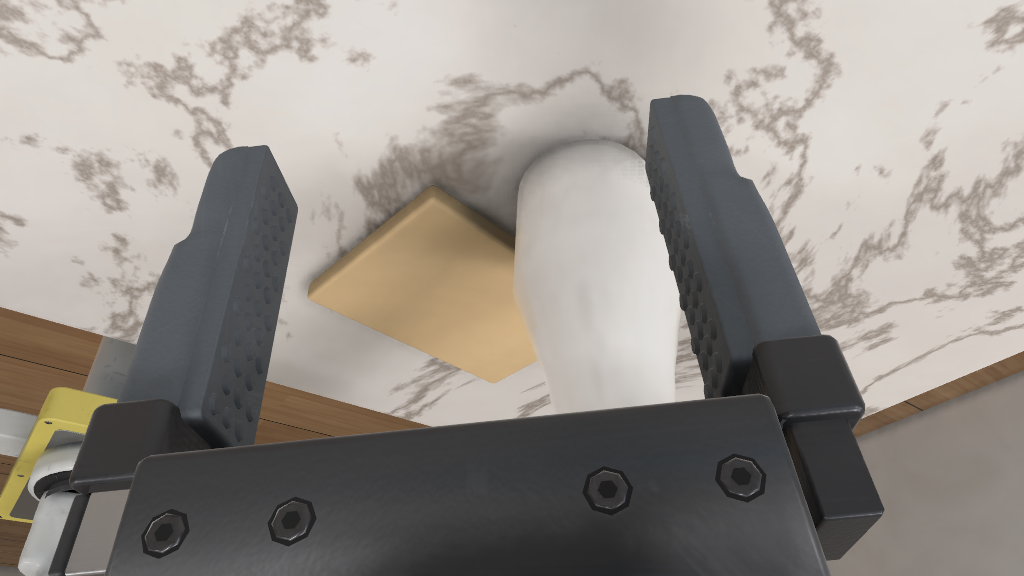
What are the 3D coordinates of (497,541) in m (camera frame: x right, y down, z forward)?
(-0.001, 0.024, 0.064)

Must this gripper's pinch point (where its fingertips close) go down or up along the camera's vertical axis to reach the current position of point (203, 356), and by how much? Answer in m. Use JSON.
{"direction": "down", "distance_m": 0.035}

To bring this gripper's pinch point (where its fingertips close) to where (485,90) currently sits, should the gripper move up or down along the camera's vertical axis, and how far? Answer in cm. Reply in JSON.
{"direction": "up", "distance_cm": 9.9}

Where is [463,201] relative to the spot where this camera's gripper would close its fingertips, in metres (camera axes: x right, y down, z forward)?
(-0.027, -0.039, 0.372)

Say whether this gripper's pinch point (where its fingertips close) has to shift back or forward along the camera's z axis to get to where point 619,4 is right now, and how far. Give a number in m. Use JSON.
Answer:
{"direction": "forward", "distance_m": 0.255}

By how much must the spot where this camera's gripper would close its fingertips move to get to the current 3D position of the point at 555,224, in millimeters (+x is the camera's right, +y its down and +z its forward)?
(35, -13, 279)

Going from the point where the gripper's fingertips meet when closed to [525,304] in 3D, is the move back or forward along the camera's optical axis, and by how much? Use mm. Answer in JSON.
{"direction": "forward", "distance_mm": 280}

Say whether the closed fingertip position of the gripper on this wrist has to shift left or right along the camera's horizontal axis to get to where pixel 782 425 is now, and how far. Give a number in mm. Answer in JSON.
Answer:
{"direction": "right", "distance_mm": 41}

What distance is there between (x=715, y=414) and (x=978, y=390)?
133.72 inches

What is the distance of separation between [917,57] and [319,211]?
0.41 metres

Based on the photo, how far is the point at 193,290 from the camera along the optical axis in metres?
0.10

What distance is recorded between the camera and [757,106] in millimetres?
445

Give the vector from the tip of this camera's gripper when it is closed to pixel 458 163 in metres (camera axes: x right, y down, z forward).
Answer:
(-0.028, -0.062, 0.343)

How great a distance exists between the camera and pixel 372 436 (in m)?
0.07

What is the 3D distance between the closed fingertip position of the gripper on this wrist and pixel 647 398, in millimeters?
241

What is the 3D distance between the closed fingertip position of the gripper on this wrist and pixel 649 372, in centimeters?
24.7

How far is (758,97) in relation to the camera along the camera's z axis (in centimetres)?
43.9

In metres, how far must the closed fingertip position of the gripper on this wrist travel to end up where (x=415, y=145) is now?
0.34

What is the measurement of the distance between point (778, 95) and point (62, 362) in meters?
2.55

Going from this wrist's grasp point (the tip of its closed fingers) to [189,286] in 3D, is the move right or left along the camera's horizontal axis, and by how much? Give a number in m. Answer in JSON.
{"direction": "left", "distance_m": 0.039}
